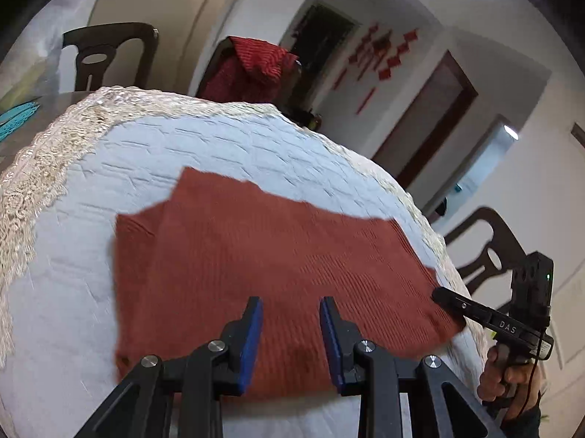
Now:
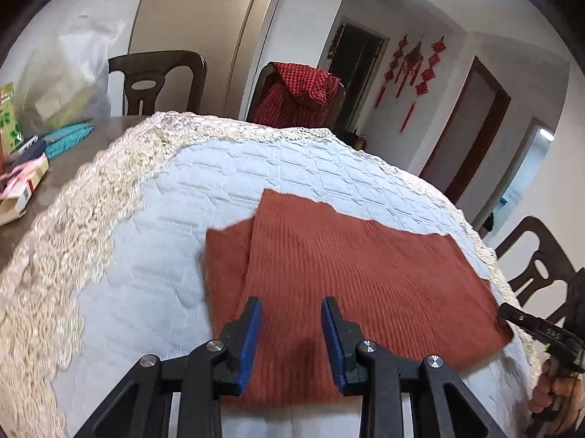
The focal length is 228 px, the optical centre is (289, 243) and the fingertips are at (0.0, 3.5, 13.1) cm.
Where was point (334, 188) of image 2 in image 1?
[267, 166]
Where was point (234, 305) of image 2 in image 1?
[138, 298]
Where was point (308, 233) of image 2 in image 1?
[226, 216]
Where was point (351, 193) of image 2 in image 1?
[286, 172]
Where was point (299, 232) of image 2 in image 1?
[216, 215]
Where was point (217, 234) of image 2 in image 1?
[127, 220]
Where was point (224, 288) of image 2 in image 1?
[130, 279]
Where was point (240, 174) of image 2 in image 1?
[167, 152]
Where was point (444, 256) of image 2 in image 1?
[385, 242]
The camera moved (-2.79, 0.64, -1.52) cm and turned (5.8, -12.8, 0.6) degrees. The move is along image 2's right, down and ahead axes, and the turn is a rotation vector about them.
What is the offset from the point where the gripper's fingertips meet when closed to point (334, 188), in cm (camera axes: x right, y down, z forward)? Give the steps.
Match in image 1: (267, 166)
Lens distortion: too large to triangulate
Depth ≈ 31.7 cm
Right of the camera ≈ 6.4 cm
Down from the camera ≈ -7.8 cm
From the fingertips = (right, down, depth) − fingertips = (6.4, -7.8, 31.7) − (0.0, 3.5, 13.1) = (6.4, -11.3, 18.6) cm
Between the fingers? no
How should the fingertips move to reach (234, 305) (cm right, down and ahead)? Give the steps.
Match in image 1: (138, 298)
Lens distortion: too large to triangulate
Depth ≈ 14.0 cm
Right of the camera ≈ -3.6 cm
Down from the camera ≈ 4.0 cm
From the fingertips = (right, down, depth) − fingertips = (-3.6, 4.0, 14.0) − (0.0, 3.5, 13.1) = (-3.6, 0.5, 0.9) cm
Between the fingers? maybe
